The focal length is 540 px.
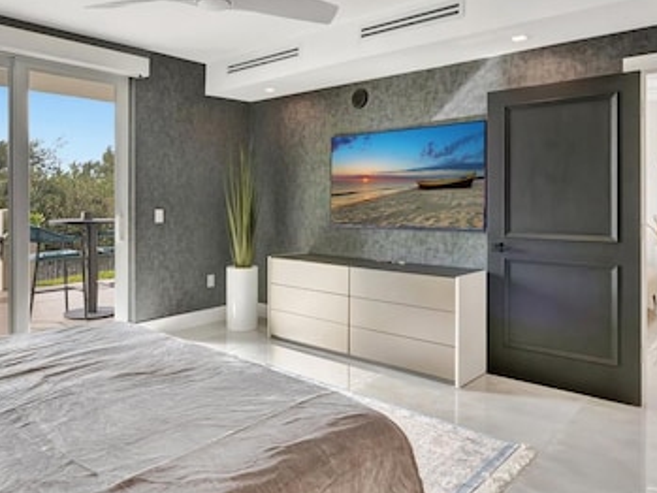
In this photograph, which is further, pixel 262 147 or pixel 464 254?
pixel 262 147

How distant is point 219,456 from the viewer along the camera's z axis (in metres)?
1.38

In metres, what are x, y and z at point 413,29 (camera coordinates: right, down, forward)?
(0.57, -1.49, 3.60)

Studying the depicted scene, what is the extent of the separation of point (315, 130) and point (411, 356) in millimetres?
2336

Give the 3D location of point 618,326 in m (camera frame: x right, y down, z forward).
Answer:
(1.77, 0.48, 3.50)

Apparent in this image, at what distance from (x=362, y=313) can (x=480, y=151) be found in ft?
5.01

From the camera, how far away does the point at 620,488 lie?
2540mm

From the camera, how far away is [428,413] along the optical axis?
10.9 ft

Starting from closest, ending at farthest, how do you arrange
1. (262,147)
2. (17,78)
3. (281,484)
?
(281,484)
(17,78)
(262,147)

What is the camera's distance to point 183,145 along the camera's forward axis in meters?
5.01

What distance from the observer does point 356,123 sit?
15.9ft

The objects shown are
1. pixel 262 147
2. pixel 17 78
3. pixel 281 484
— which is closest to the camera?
pixel 281 484

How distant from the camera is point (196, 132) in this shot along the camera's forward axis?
5125mm

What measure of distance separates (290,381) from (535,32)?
271 centimetres

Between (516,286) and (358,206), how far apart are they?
1.56 metres

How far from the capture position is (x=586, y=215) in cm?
356

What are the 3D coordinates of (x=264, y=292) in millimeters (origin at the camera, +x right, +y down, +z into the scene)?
(-700, 477, 5738)

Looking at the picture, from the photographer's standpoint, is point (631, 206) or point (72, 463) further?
point (631, 206)

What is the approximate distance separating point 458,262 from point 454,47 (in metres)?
1.62

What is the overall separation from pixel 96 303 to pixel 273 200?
6.60 feet

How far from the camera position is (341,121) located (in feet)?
16.2

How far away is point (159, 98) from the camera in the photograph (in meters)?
4.75
